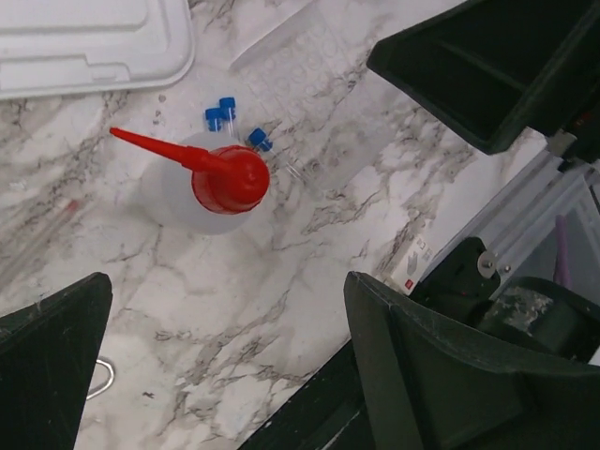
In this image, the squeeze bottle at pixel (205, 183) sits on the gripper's left.
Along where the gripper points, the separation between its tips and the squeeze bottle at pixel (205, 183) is 0.06 meters.
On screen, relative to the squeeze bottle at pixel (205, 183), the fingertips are lower.
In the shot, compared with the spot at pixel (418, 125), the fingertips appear lower.
